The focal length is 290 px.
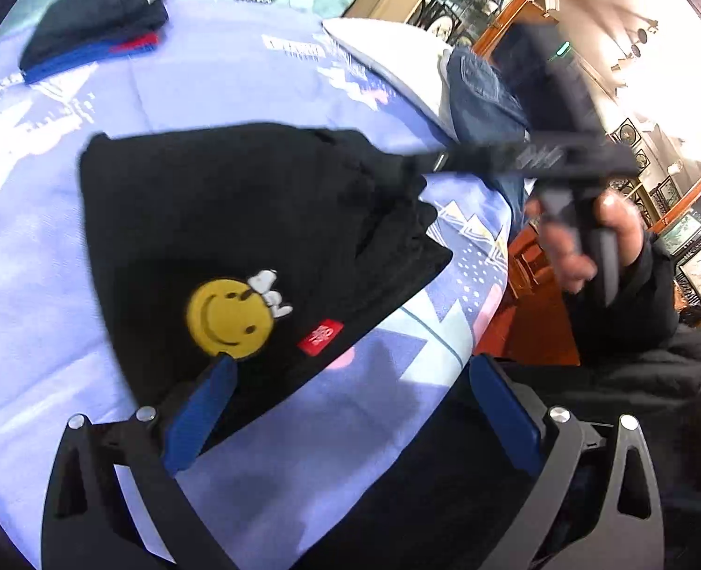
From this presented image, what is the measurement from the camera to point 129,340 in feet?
0.36

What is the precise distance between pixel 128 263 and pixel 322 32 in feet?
2.39

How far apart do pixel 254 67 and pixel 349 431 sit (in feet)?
1.56

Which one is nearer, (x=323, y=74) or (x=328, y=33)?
(x=323, y=74)

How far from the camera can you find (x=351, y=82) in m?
0.49

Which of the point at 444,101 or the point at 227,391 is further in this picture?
the point at 444,101

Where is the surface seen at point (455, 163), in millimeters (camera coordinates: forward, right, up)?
(142, 58, 67)

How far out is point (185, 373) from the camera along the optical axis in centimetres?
11.6

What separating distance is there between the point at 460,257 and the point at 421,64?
1.719 feet

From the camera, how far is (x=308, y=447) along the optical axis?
12.8 cm

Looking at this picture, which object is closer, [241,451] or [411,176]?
[241,451]

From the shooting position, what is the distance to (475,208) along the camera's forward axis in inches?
14.57

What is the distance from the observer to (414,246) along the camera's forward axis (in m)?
0.23

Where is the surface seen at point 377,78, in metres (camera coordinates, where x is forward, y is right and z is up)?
(0.553, 0.063, 0.489)

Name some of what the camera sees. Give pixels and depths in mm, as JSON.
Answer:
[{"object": "bed", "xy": [212, 102], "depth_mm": 251}]

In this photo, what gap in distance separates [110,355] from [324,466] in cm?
12.2

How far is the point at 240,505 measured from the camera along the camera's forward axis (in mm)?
98

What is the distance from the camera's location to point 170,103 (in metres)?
0.22
